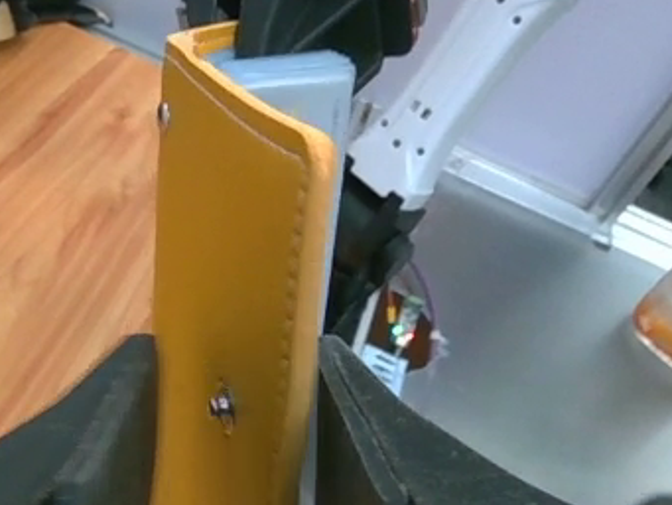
Given the point at (x=36, y=210) and the point at (x=578, y=326), return the one closer to the camera.

point at (x=36, y=210)

Tell me which of the point at (x=22, y=363) and the point at (x=341, y=478) is more distant from the lens.

point at (x=22, y=363)

Is distance camera to the point at (x=64, y=419) smaller than 2 in? Write 1 for yes and 0 for no.

0

Range to the point at (x=428, y=484) (inches)? Number only.

3.3

